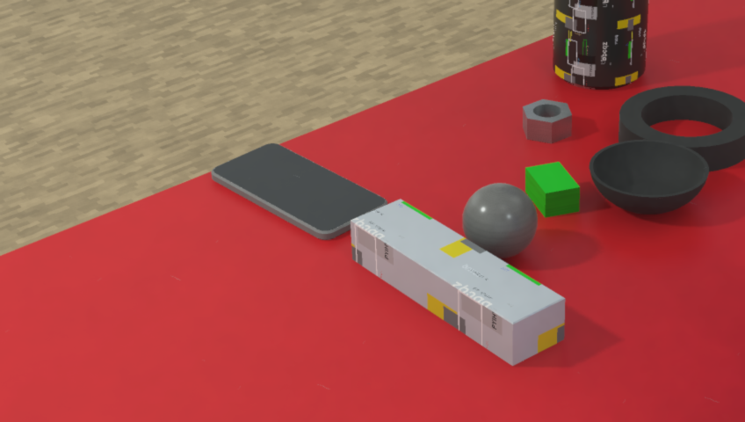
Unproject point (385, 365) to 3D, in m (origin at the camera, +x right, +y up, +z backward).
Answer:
(0.009, -0.106, -1.164)

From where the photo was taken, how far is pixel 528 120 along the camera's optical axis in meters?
1.430

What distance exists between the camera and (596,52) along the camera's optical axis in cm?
149.1

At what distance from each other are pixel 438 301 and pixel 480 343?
46mm

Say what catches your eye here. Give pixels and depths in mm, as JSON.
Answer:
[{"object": "bowl", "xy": [648, 175], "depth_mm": 1365}, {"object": "ball", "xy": [500, 220], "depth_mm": 1242}]

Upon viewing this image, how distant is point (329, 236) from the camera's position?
4.289 ft

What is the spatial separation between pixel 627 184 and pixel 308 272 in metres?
0.277

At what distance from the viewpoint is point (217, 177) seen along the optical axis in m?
1.389

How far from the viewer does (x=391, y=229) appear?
1251mm

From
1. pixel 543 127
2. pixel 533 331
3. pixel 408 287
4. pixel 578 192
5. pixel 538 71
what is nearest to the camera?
pixel 533 331

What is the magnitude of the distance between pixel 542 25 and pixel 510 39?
89mm

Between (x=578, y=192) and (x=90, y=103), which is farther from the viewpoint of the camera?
(x=90, y=103)

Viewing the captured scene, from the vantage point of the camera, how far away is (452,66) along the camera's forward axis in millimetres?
3129

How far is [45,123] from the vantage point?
9.808 feet

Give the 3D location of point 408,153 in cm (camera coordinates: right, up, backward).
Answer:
(3.1, 4.9, -142.6)

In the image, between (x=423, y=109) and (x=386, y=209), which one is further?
(x=423, y=109)

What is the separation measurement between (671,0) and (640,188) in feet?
1.275

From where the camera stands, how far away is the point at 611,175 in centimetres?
135.8
